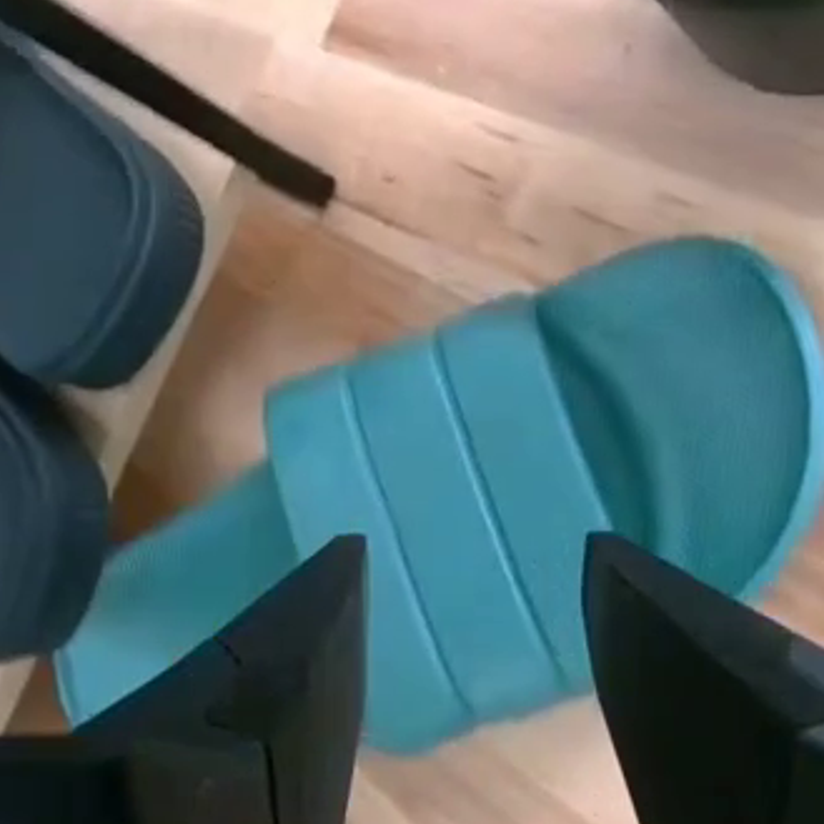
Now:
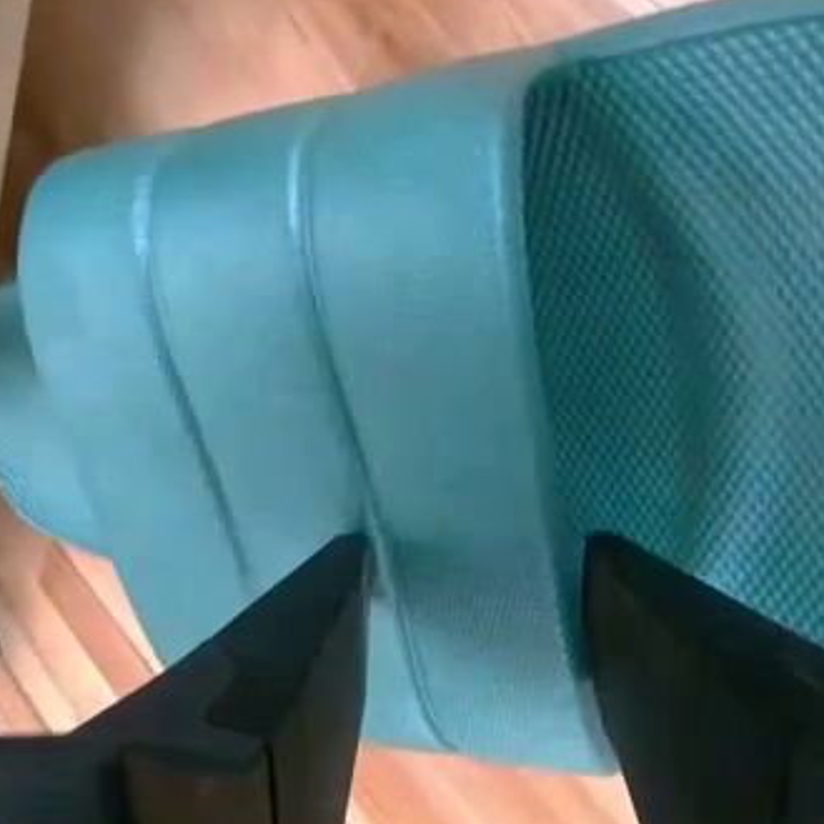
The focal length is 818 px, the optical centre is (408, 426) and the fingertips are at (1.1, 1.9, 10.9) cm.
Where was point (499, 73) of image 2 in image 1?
[516, 302]
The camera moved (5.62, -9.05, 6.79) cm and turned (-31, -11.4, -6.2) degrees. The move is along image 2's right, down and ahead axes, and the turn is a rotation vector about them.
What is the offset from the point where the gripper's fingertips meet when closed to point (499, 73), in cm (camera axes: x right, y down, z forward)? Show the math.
Same point in image 1: (516, 302)
Lens distortion: small
With the camera's turn undone = (516, 302) rotated by (31, 11.4, 6.2) degrees = (798, -248)
Parallax in y = -248 - 73 = -321 px
Pixels from centre = -248 - 426 = -674 px
Depth = (focal length * move down - pixels from centre * move ahead) / parallax = (818 * (-9.05) - (-674) * 6.79) / (-321) = (-7402.9 - (-4576.46)) / (-321) = -2826.44 / (-321) = 8.8 cm
Right of the camera = (x - centre x) * depth / focal length = (499 - 408) * 8.8 / 818 = 1.0 cm
Down from the camera = (y - centre y) * depth / focal length = (73 - 426) * 8.8 / 818 = -3.8 cm
Offset = (right, down, depth) - fingertips = (1.0, -3.8, 8.8) - (1.1, 1.9, 10.9) = (-0.1, -5.7, -2.1) cm
Is that point where the fingertips would close? no
